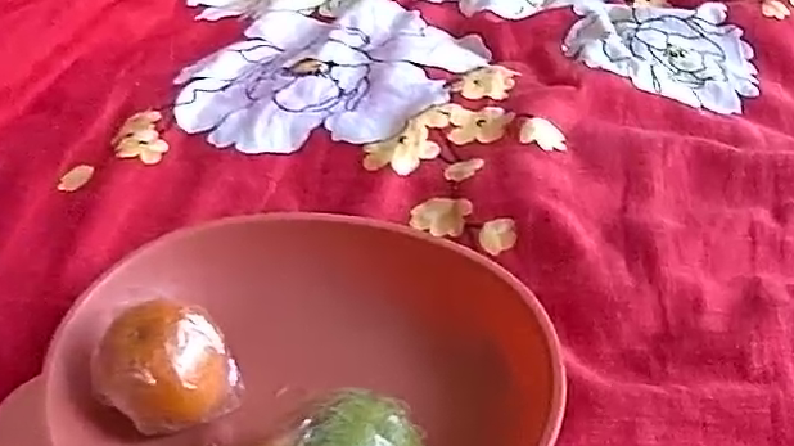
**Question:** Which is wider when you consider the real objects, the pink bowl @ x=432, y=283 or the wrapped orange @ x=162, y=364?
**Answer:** the pink bowl

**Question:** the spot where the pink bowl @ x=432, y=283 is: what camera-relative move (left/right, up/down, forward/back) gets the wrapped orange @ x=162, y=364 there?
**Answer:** 82mm right; 22mm up; 34mm forward

